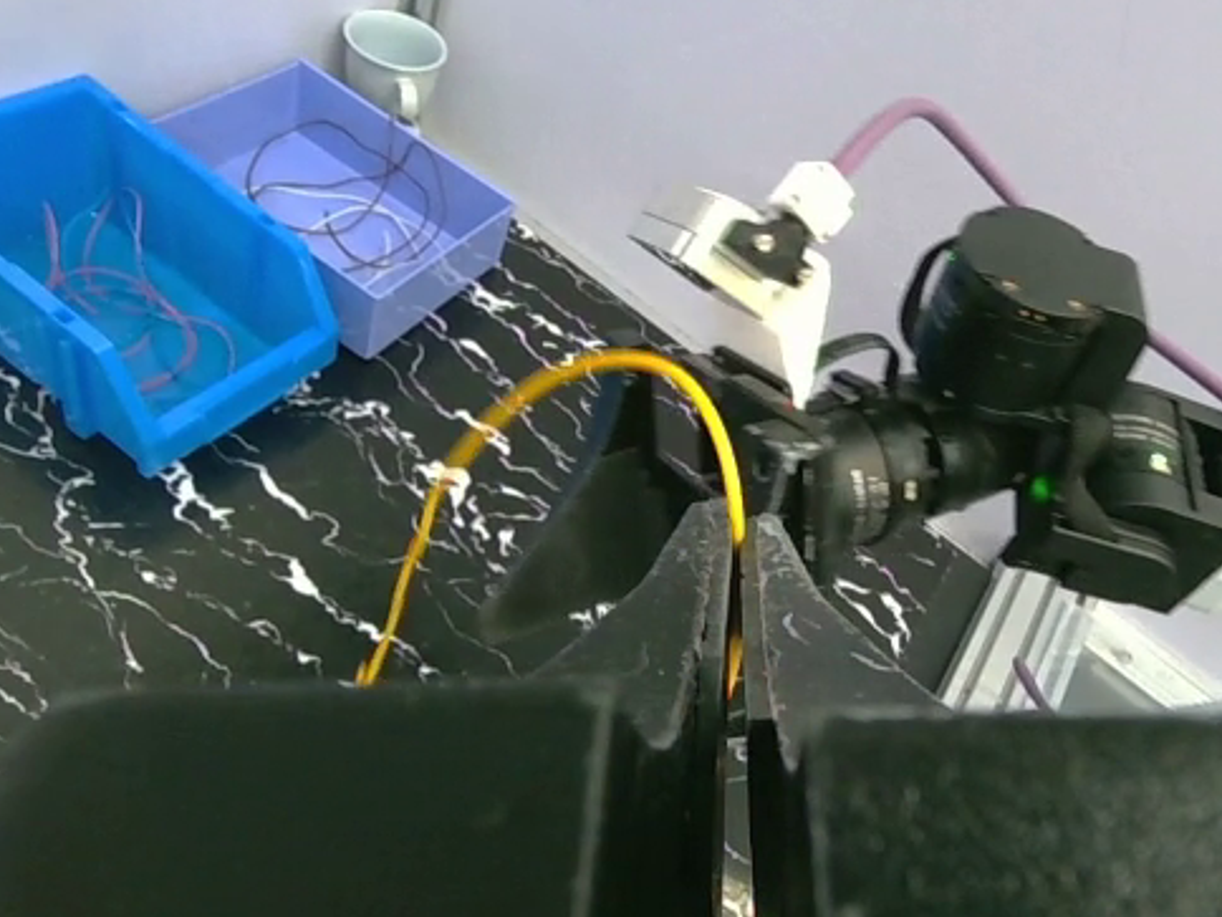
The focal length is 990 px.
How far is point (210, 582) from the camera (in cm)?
60.2
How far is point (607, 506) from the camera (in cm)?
36.9
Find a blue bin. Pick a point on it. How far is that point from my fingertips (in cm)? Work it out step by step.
Where the fingertips would meet: at (743, 534), depth ≈ 14.9 cm
Blue bin: at (71, 193), depth ≈ 70.0 cm
Forward = object depth − fingertip depth = 70.0 − 14.9 = 55.1 cm
Right of the fingertips ≈ -49.0 cm
Down from the fingertips ≈ -17.2 cm
Straight-line distance = √(forward² + right² + down²) = √(55.1² + (-49.0)² + (-17.2)²) = 75.7 cm
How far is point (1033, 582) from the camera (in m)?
0.88
